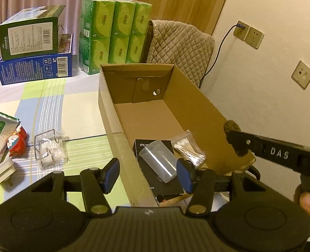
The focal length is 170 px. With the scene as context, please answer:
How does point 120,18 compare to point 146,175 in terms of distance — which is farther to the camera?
point 120,18

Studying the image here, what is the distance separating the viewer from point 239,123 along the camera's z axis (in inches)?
31.91

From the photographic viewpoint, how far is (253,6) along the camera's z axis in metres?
0.558

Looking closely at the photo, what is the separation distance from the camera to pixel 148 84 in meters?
0.469

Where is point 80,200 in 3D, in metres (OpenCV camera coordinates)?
(-0.138, 0.140, 0.271)

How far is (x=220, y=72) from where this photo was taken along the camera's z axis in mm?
863

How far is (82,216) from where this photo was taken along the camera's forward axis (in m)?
0.053

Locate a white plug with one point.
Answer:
(2, 173)

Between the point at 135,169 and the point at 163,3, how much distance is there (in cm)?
72.2

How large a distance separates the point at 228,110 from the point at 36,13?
3.241 ft

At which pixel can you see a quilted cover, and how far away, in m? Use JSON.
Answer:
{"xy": [180, 46], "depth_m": 0.758}

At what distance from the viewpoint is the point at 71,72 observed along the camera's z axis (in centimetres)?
50.2

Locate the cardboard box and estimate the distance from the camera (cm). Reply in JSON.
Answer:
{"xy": [200, 107], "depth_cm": 39.5}

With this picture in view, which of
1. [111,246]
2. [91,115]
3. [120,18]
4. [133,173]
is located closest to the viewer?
[111,246]

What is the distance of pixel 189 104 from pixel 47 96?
415 mm

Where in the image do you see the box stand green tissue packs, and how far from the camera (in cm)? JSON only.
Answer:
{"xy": [113, 35], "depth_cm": 50.0}

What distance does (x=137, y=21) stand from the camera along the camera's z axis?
20.83 inches

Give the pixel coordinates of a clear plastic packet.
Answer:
(51, 149)

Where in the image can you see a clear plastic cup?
(157, 161)

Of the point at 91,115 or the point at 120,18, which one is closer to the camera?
the point at 91,115

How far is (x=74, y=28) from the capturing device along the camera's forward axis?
115.4 centimetres

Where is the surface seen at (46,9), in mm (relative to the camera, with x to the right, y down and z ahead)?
(-385, -412, 393)

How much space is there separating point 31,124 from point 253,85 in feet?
2.915
